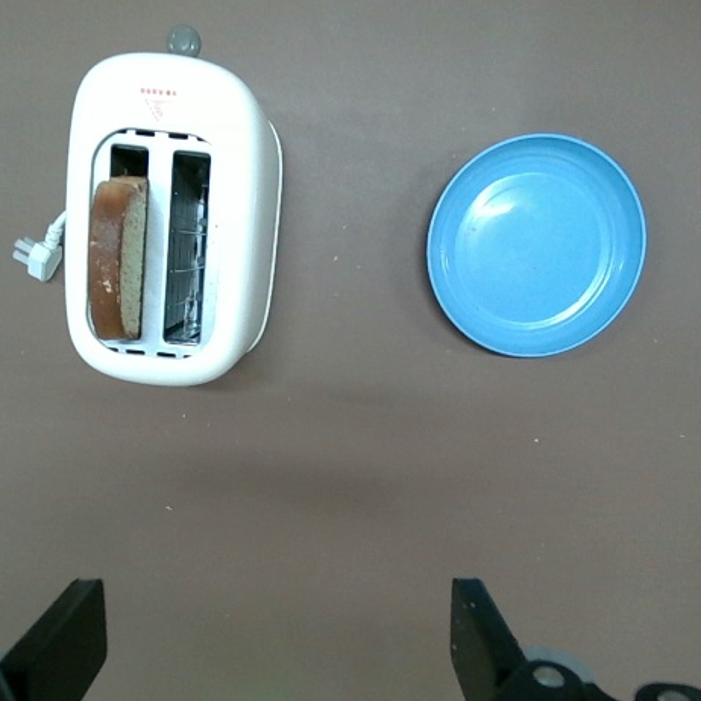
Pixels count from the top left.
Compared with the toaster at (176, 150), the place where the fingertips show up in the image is lower.
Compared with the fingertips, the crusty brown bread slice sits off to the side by 0.107 m to the left.
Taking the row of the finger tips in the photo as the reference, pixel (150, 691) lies below it.
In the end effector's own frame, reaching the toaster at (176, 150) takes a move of 0.083 m to the left, 0.186 m up and 0.241 m forward.
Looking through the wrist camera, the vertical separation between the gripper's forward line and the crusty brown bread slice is 0.137 m up.
